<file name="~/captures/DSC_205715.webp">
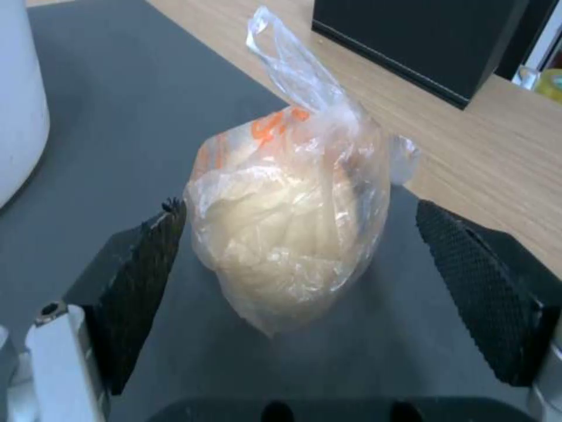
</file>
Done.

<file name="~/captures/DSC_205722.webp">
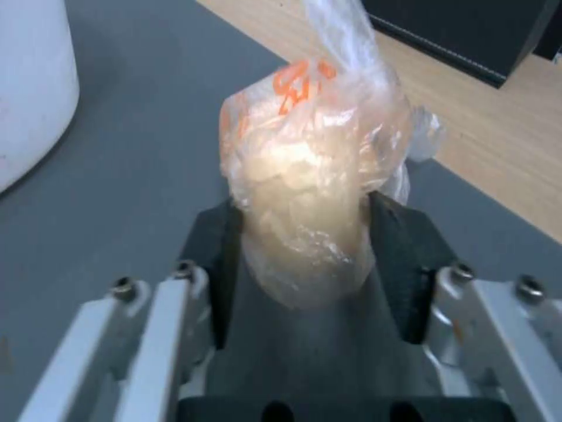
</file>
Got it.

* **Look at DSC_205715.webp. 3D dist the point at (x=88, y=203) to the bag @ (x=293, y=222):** 0.13 m
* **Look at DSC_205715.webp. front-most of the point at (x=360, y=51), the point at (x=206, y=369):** the point at (x=206, y=369)
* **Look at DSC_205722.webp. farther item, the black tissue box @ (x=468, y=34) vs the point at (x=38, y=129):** the black tissue box @ (x=468, y=34)
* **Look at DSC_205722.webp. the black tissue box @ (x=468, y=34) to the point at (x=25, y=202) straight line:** 0.36 m
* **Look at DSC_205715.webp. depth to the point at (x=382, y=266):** 0.16 m
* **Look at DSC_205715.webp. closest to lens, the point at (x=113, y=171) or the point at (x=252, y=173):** the point at (x=252, y=173)
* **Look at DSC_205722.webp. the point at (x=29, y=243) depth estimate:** 0.14 m
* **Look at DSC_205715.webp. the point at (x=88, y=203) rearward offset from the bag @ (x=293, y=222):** 0.06 m
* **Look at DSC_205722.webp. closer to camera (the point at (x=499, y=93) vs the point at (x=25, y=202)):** the point at (x=25, y=202)
